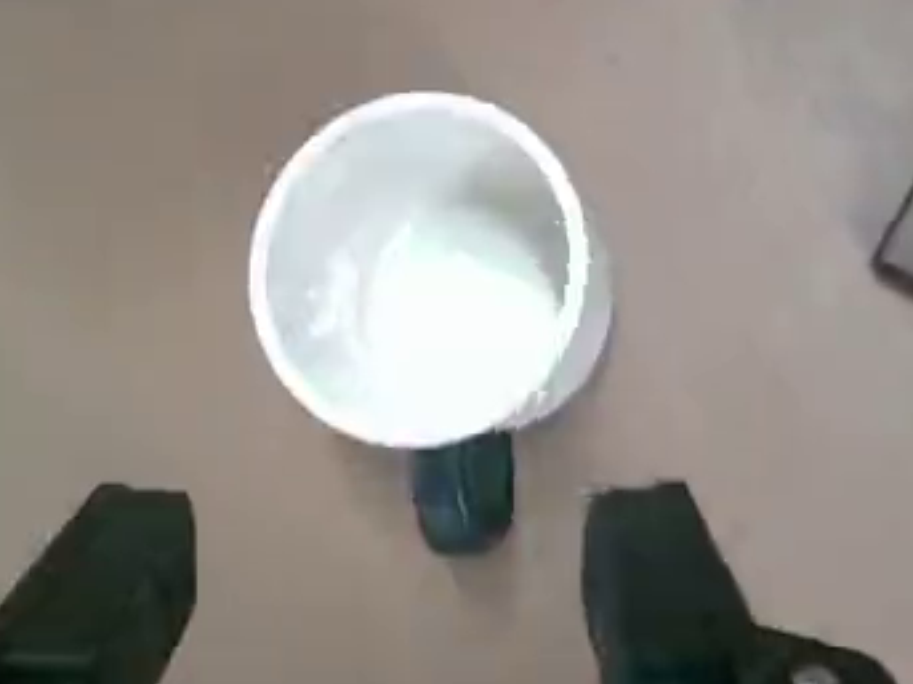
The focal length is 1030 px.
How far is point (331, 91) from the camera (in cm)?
39.1
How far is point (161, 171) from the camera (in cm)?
40.3
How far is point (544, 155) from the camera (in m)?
0.269
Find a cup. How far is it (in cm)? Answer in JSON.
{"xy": [429, 267], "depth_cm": 36.0}
